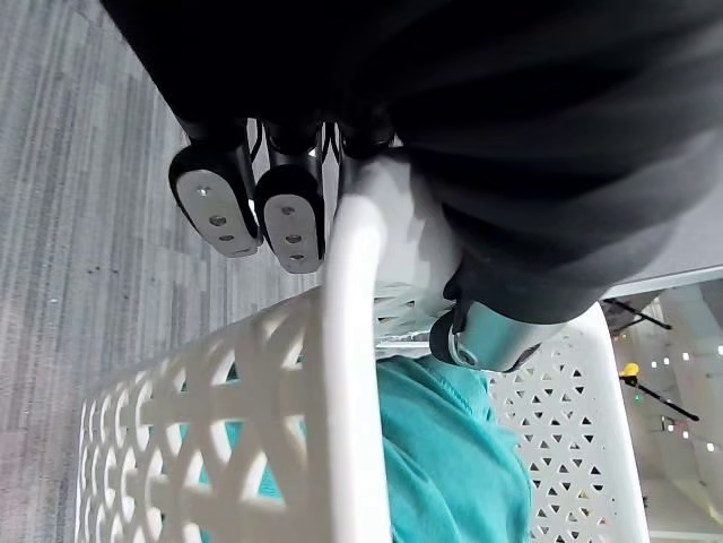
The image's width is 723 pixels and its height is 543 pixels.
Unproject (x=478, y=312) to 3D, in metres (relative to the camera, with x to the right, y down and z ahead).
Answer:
(0.028, 0.008, 0.086)

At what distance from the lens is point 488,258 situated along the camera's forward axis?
0.070 meters

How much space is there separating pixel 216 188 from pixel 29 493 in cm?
66.5

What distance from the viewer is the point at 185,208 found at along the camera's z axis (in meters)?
0.101

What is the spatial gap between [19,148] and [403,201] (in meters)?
0.763

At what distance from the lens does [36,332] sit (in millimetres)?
517

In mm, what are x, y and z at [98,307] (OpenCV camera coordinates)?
(-472, 43, 595)

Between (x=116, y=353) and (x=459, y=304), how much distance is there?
2.329 feet

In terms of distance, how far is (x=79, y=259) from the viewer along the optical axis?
58.3 centimetres

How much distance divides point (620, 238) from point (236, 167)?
0.088 meters

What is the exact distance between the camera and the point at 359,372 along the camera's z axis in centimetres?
6.1

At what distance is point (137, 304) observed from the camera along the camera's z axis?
2.137 feet

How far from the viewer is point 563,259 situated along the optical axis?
6.4 centimetres

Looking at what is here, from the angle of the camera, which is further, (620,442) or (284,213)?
(620,442)

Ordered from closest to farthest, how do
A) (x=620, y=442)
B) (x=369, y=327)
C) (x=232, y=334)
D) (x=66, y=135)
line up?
(x=369, y=327)
(x=232, y=334)
(x=620, y=442)
(x=66, y=135)

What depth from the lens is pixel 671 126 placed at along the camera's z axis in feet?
0.148

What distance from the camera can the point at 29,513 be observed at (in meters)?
0.467

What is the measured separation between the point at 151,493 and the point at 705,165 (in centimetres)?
16.0

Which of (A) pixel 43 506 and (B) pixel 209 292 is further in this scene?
(B) pixel 209 292

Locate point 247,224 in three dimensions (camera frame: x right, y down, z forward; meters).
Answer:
(-0.039, -0.019, 0.110)

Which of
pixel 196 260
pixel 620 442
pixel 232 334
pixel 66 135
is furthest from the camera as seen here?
pixel 196 260

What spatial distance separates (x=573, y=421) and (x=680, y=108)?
210 millimetres

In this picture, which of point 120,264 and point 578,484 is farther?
point 120,264
